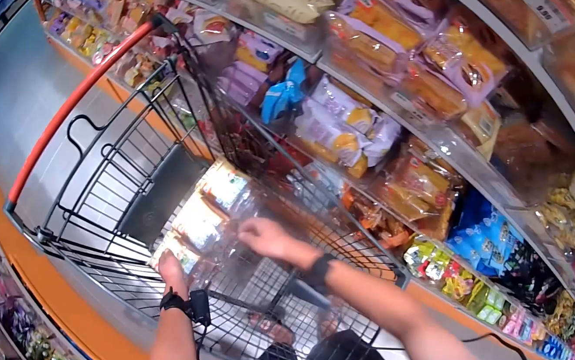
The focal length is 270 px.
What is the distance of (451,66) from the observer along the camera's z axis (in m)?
0.309

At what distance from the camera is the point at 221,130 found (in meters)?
0.827

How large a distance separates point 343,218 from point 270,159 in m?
0.307

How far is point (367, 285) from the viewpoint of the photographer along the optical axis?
13.66 inches

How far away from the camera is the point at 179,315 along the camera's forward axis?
0.396 m

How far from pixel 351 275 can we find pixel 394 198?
293 millimetres

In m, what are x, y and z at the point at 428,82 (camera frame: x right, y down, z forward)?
(0.193, -0.143, 0.323)

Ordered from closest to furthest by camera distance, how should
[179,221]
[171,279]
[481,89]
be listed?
[481,89] → [171,279] → [179,221]

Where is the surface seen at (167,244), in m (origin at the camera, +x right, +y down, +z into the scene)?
(-0.335, 0.169, 0.674)

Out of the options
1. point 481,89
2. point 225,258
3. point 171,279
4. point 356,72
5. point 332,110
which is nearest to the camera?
point 481,89

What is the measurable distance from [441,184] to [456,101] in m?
0.297

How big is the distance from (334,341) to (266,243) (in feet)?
1.430

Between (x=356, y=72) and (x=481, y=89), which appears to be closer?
(x=481, y=89)

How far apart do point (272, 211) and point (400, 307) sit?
0.669 m

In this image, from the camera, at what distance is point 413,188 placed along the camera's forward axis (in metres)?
0.559

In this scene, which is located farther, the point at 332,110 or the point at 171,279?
the point at 332,110

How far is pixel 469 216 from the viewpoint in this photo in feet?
1.849

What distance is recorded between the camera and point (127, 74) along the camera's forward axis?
89.8cm

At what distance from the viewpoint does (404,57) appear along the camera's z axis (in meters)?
0.312

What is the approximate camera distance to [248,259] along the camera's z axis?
86.0cm

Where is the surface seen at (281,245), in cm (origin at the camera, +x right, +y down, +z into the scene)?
(-1.1, 11.2, 45.2)

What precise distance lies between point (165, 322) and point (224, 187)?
43.7 cm

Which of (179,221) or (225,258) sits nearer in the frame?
(179,221)
